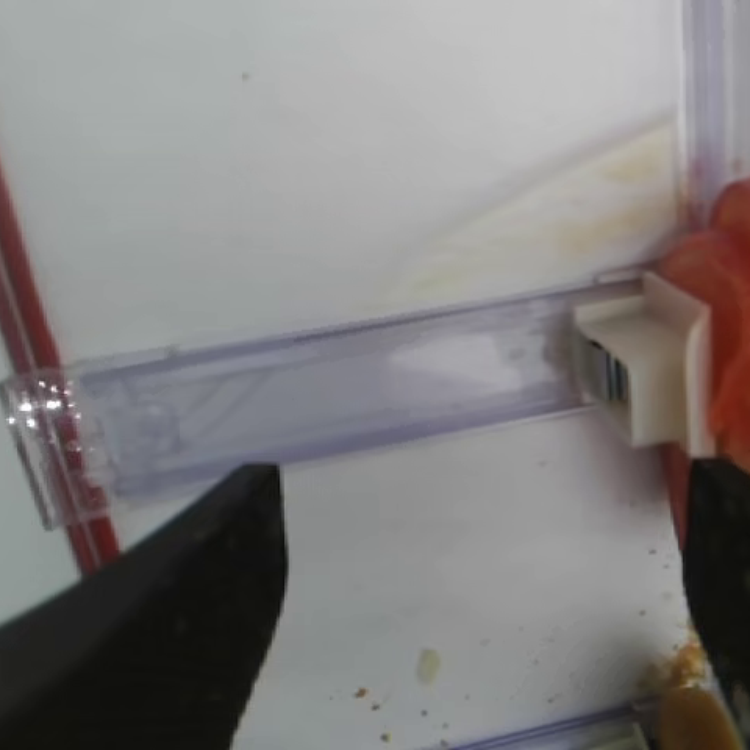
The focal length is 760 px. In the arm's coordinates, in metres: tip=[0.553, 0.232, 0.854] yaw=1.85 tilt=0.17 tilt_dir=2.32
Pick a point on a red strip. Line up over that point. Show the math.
Red strip: pixel (5, 269)
Spot straight below the gripper: (434, 359)
Error right in the picture: about -0.096 m
Error up in the picture: about 0.027 m
Picture right, in the arm's axes = (cos(yaw), sin(yaw)) = (cos(1.85), sin(1.85)) = (-0.276, 0.961)
Picture up, in the arm's axes = (-sin(yaw), cos(yaw)) = (-0.961, -0.276)
Move = error right * picture right + error up * picture up = -0.096 * (-0.276, 0.961) + 0.027 * (-0.961, -0.276) = (0.001, -0.100) m
Goal = tip + move = (0.553, 0.232) + (0.001, -0.100) = (0.554, 0.132) m
Distance to move = sqrt(0.001^2 + (-0.100)^2) = 0.100 m
Lined up before moving (within 0.02 m)? 0.100 >= 0.02, so no
